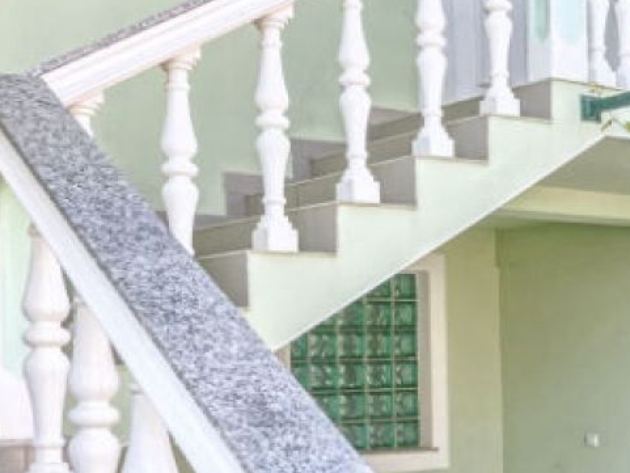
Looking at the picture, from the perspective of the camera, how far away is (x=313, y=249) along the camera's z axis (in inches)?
167

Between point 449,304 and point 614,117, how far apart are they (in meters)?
3.21

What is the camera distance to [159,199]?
594 cm

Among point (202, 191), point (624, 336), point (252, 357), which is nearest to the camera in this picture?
point (252, 357)

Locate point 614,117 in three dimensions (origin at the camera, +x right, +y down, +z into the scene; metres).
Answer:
(1.21, -0.49, 4.69)

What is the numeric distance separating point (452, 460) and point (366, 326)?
1121mm

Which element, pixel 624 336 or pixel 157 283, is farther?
pixel 624 336

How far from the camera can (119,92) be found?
5798mm

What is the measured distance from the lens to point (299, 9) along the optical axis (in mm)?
6317

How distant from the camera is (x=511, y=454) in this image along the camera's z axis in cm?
778

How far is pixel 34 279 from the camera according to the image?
2633 mm

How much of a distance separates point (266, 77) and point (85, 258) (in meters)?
1.86

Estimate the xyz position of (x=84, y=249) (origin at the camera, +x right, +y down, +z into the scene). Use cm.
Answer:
(-42, 3, 225)

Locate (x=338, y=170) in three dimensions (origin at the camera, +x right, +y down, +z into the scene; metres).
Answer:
(0.11, -0.29, 5.36)

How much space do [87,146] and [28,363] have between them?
19.4 inches

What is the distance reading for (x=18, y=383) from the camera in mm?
3090

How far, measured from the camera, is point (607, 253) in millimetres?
7245

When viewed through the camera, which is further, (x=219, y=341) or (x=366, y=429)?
(x=366, y=429)

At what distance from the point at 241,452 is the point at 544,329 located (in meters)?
6.26

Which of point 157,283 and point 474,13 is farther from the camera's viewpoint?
point 474,13

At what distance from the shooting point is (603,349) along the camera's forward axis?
7.23 metres

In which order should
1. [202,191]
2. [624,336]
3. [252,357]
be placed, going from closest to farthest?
1. [252,357]
2. [202,191]
3. [624,336]

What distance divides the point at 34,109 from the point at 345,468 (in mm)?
1516
